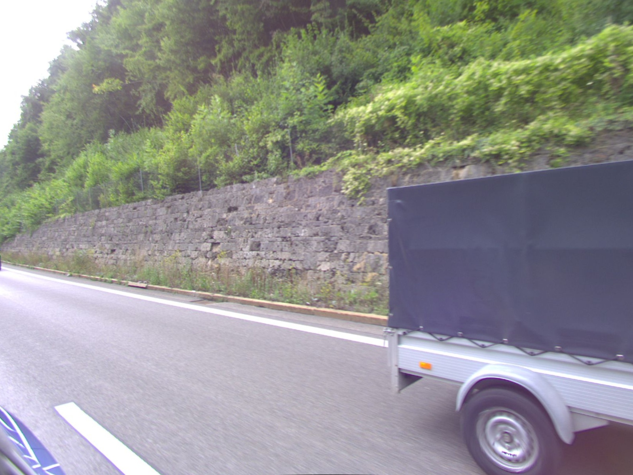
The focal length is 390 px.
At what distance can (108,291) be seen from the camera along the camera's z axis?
42.9 ft

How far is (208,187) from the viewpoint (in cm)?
1556

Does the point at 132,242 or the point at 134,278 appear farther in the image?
the point at 132,242

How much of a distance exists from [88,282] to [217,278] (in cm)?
833

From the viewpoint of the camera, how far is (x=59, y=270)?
21.1 metres

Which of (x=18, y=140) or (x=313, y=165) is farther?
(x=18, y=140)

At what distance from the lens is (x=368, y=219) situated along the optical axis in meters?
3.25

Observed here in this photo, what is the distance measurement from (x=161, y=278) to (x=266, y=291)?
484cm

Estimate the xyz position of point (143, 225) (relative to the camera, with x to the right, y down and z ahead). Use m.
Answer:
(-7.28, -0.47, 16.91)

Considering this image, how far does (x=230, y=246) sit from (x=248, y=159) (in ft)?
9.75

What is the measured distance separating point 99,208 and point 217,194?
1595cm

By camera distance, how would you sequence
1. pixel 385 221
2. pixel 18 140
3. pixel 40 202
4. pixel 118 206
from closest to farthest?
pixel 385 221
pixel 118 206
pixel 40 202
pixel 18 140

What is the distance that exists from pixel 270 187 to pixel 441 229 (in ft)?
29.4

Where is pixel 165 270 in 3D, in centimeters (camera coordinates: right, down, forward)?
(-479, 102, 1274)

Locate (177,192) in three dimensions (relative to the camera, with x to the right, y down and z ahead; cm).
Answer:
(-566, -178, 1631)

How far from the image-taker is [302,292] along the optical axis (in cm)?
860

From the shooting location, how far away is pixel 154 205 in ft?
54.5

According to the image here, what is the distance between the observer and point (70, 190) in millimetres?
28620

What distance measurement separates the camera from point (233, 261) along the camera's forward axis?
37.8 ft

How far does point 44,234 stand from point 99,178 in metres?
8.47

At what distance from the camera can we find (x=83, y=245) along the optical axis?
21993mm

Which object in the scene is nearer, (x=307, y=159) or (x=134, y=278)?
(x=307, y=159)

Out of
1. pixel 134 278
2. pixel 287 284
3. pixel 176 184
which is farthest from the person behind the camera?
pixel 176 184
